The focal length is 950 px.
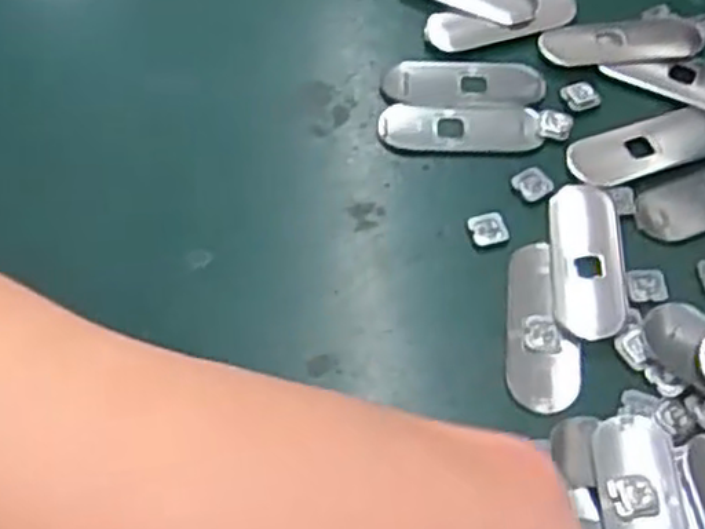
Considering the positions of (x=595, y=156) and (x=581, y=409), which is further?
(x=595, y=156)

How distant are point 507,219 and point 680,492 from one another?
0.289ft

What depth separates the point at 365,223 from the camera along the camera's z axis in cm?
27.8

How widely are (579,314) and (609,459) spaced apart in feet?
0.136

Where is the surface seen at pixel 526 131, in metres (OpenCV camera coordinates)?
(0.053, -0.040, 0.293)

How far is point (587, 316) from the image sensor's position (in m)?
0.259

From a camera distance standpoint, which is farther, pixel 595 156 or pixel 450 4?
pixel 450 4

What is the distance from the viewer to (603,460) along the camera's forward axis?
0.772 feet

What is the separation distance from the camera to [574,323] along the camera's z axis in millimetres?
258

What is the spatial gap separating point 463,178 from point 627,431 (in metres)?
0.089

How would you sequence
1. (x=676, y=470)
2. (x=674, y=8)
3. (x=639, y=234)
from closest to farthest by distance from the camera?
(x=676, y=470)
(x=639, y=234)
(x=674, y=8)

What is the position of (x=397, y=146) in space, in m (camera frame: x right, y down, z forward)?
(0.014, -0.036, 0.292)

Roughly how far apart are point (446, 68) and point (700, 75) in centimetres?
7.8

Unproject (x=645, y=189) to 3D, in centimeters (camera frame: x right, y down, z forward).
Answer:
(8.5, -2.2, 28.2)

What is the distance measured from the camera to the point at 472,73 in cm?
30.7

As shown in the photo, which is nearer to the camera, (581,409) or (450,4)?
(581,409)

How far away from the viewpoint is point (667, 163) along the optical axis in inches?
11.26

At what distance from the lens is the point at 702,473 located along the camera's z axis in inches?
9.06

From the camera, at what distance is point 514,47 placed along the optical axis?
311mm

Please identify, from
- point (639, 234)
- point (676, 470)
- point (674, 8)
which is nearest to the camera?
point (676, 470)

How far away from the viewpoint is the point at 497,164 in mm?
288

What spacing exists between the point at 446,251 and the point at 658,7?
0.382 ft
